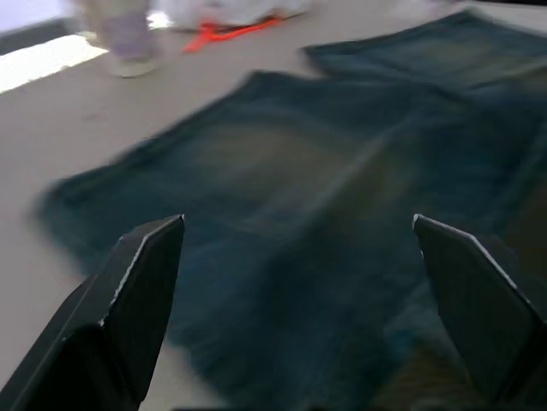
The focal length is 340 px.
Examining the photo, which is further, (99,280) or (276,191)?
(276,191)

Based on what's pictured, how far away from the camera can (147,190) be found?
0.238m

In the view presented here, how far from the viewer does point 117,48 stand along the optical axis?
0.381 metres

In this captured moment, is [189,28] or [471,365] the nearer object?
[471,365]

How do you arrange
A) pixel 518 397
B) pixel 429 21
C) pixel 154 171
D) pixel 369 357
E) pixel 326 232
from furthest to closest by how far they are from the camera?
pixel 429 21 > pixel 154 171 > pixel 326 232 > pixel 369 357 > pixel 518 397

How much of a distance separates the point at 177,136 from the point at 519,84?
31.3cm

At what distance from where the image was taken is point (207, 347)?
14.7 cm

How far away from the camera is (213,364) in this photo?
14.2 centimetres

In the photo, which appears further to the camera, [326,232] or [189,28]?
[189,28]

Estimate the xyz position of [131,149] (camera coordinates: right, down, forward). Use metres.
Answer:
(-0.116, -0.045, 0.275)

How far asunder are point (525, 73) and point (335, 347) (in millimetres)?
348

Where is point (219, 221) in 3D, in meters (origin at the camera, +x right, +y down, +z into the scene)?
(-0.033, 0.010, 0.208)

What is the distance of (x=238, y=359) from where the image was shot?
0.143 metres

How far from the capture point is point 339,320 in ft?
0.496

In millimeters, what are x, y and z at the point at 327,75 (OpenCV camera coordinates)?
(58, -138, 359)

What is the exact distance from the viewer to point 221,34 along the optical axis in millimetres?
489

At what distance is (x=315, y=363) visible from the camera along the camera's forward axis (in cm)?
13.8

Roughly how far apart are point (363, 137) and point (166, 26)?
427mm

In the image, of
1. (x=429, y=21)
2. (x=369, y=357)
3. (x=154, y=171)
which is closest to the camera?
(x=369, y=357)

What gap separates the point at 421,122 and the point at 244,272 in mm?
188

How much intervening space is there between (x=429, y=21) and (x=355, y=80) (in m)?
0.248

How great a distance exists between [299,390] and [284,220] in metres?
0.095

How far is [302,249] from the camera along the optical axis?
0.601ft
